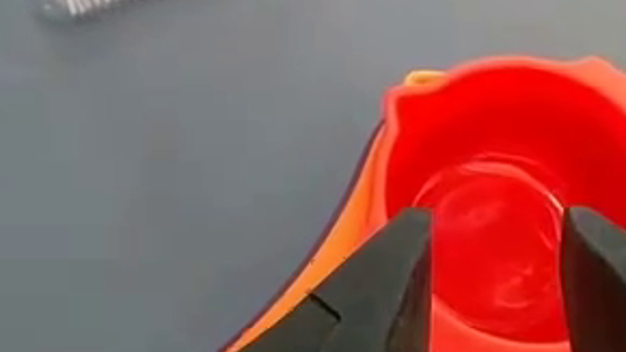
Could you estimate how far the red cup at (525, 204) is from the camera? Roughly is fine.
8 inches.
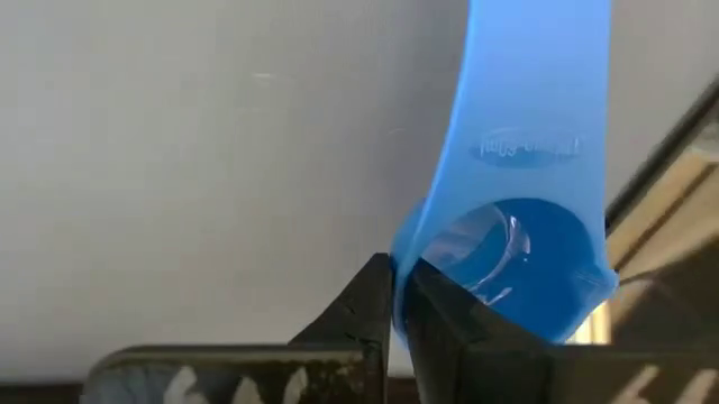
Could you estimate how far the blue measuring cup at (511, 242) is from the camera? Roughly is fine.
4 inches.
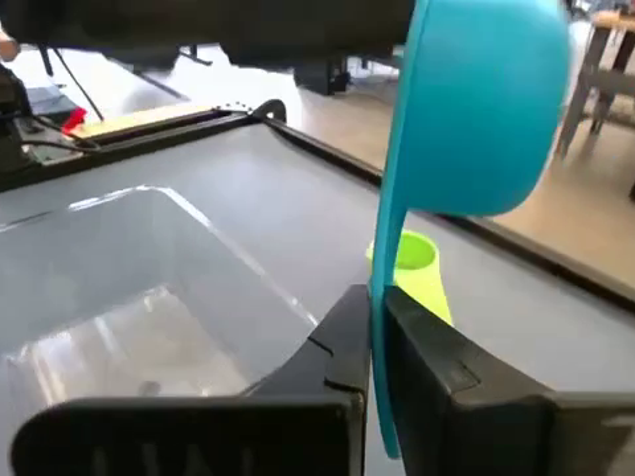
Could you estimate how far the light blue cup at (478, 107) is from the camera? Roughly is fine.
4 inches.
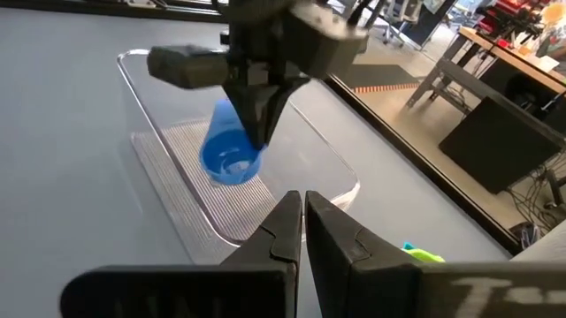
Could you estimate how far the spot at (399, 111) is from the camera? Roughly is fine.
116 inches.
